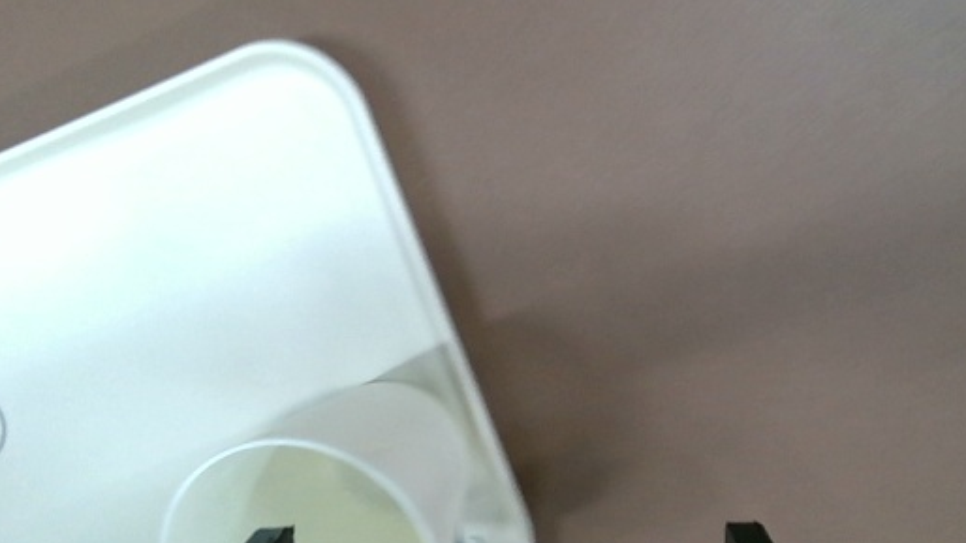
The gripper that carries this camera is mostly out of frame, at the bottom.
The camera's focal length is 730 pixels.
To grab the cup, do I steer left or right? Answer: left
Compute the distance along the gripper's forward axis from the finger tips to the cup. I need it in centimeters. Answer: Approx. 5 cm.
